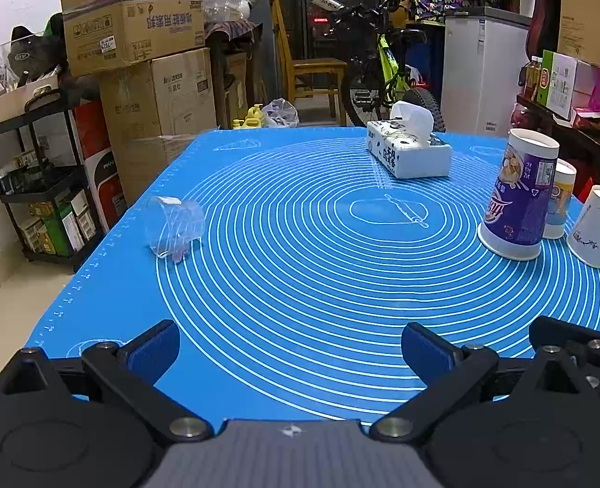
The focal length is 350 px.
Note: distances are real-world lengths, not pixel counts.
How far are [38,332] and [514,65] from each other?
1.720 metres

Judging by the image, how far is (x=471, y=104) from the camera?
4.714 ft

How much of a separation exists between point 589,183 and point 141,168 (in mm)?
1386

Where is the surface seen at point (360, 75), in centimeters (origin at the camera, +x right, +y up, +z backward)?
(30.7, 84.0, -159.6)

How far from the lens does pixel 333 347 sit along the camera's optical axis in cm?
24.9

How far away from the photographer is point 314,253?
0.342 metres

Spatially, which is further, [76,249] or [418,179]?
[76,249]

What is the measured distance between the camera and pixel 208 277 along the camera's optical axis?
317 millimetres

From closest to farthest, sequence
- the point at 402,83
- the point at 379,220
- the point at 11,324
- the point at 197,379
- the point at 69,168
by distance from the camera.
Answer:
the point at 197,379
the point at 379,220
the point at 11,324
the point at 69,168
the point at 402,83

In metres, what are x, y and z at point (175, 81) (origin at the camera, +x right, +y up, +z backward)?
(-0.399, 0.520, -0.993)

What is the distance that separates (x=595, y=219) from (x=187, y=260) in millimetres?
441

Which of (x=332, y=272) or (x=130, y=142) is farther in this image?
(x=130, y=142)

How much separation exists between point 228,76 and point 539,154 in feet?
4.782

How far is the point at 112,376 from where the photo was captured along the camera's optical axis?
0.073m

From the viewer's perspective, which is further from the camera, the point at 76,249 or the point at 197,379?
the point at 76,249

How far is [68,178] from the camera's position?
941 millimetres

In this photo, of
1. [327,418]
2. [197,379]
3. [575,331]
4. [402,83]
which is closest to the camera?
[575,331]

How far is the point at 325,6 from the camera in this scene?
1279 mm

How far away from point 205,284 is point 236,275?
0.030m

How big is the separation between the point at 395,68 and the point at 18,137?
143.9 cm

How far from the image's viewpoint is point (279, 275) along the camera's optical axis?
318 millimetres

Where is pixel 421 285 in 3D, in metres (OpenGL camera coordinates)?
(0.107, -0.037, -0.297)

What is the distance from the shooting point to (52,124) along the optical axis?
0.913 metres
